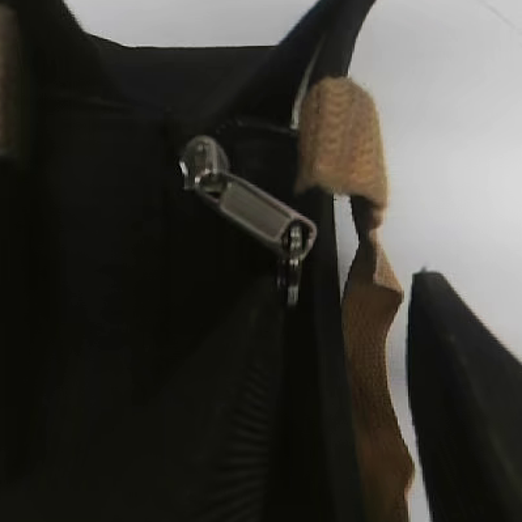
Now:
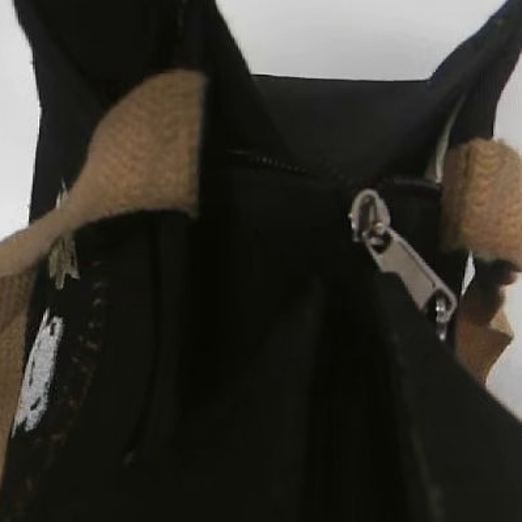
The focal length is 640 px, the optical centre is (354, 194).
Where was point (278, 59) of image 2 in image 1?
[163, 25]
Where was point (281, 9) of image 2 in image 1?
out of view
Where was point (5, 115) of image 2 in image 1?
out of view
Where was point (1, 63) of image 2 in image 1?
out of view
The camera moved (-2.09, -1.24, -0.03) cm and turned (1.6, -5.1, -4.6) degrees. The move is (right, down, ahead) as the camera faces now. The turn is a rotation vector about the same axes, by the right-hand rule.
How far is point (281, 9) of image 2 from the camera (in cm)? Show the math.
Same point in image 1: out of view, so can't triangulate
Depth by eye ≈ 35.5 cm
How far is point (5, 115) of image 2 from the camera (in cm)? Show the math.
Same point in image 1: out of view, so can't triangulate
Depth by eye ≈ 33.0 cm
